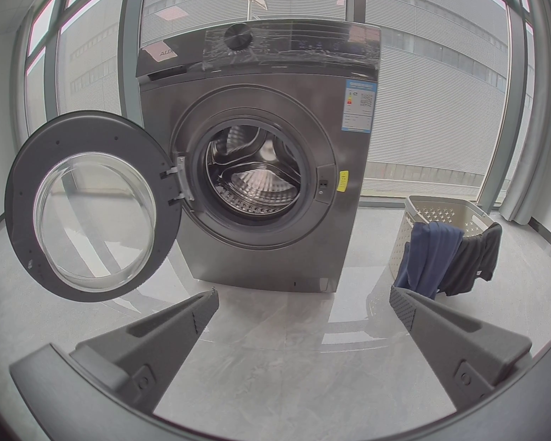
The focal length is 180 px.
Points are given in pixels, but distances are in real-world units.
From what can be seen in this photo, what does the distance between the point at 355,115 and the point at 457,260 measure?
0.598 m

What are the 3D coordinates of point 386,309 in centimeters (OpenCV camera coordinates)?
(41.3, 35.6, 60.1)

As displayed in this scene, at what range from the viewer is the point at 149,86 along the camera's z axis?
0.346 metres

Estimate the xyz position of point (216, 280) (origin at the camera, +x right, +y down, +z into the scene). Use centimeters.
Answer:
(-24.0, 24.4, 73.2)

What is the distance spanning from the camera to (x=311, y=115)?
1.131 ft

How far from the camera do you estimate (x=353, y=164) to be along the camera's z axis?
38.7cm

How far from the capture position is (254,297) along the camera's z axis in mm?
708

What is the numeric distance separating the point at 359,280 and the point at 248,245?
49.9cm

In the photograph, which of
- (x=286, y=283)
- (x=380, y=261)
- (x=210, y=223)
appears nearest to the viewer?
(x=210, y=223)

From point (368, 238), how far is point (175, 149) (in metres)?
0.980

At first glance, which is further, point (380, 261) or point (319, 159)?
point (380, 261)

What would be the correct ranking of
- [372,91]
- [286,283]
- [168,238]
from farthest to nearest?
[286,283] → [168,238] → [372,91]

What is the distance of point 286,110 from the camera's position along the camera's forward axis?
0.351 metres

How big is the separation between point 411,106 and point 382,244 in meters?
0.923

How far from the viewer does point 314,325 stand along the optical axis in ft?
1.947

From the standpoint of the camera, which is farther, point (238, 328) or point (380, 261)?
point (380, 261)

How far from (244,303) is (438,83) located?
5.545 ft

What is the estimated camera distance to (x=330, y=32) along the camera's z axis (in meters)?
0.234

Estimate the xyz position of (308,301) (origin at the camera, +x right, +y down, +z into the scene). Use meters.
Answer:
(0.121, 0.314, 0.678)

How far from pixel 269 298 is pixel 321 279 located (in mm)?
222

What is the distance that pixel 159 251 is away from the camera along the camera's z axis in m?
0.486

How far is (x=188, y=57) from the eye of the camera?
29.4 cm

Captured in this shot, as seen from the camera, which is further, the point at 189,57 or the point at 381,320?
the point at 381,320
